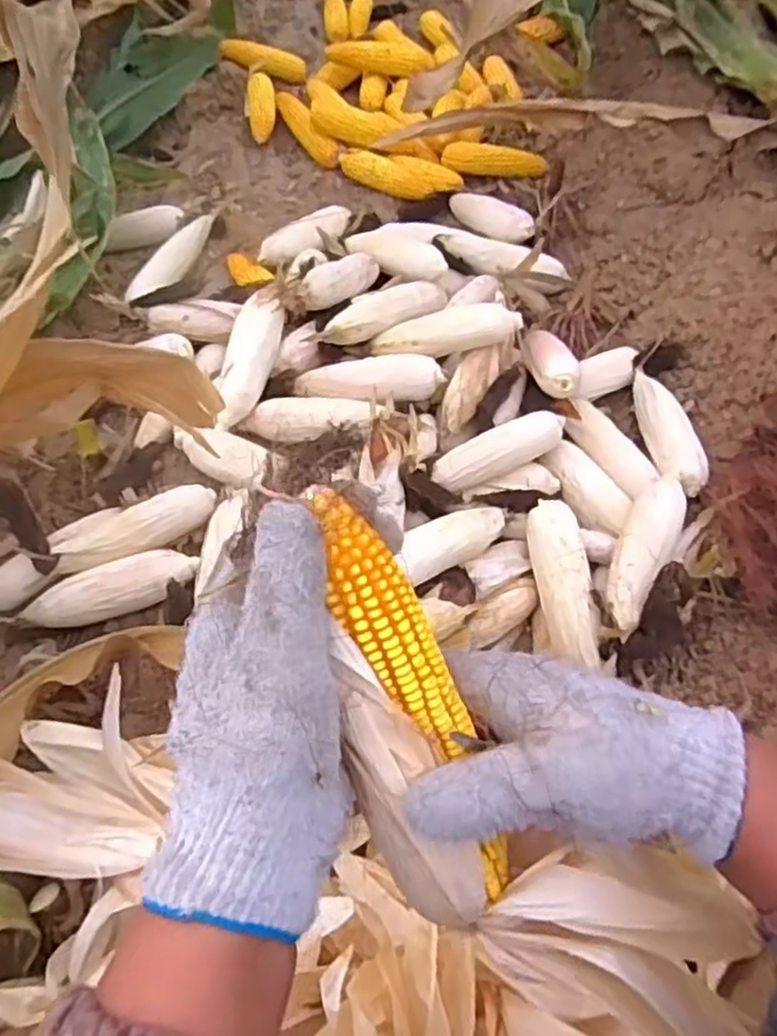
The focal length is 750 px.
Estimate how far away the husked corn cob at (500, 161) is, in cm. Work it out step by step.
Opposite edges: (440, 157), (547, 166)
Real span ~ 19.3 cm
Span in pixels = sqrt((547 - 440)**2 + (166 - 157)**2) = 107 px
Distance = focal length * real span / span in pixels = 750 * 19.3 / 107 = 135.3 cm
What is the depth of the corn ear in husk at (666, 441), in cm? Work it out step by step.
Opposite edges: (635, 370), (696, 496)
Real span ~ 18.0 cm
Span in pixels = sqrt((696 - 635)**2 + (496 - 370)**2) = 140 px
Distance = focal length * real span / span in pixels = 750 * 18.0 / 140 = 96.4 cm
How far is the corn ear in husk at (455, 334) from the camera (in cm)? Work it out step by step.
Opposite edges: (370, 350), (521, 314)
Real span ~ 20.7 cm
Span in pixels = sqrt((521 - 370)**2 + (350 - 314)**2) = 155 px
Distance = focal length * real span / span in pixels = 750 * 20.7 / 155 = 100.2 cm
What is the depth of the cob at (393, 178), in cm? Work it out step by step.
Opposite edges: (338, 165), (461, 187)
Real span ~ 22.4 cm
Span in pixels = sqrt((461 - 338)**2 + (187 - 165)**2) = 125 px
Distance = focal length * real span / span in pixels = 750 * 22.4 / 125 = 134.4 cm
